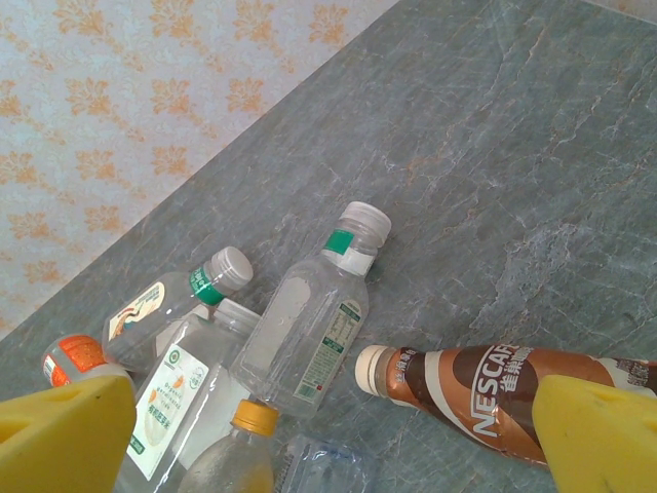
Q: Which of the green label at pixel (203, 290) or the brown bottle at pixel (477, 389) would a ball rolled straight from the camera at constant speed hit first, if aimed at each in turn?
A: the brown bottle
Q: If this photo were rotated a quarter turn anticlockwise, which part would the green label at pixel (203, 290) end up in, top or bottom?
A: bottom
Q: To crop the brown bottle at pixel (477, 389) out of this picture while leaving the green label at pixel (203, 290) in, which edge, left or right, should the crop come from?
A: right
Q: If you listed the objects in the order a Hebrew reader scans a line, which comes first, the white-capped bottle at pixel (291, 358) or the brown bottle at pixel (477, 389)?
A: the brown bottle
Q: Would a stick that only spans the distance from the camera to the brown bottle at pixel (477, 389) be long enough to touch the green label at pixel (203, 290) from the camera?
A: no
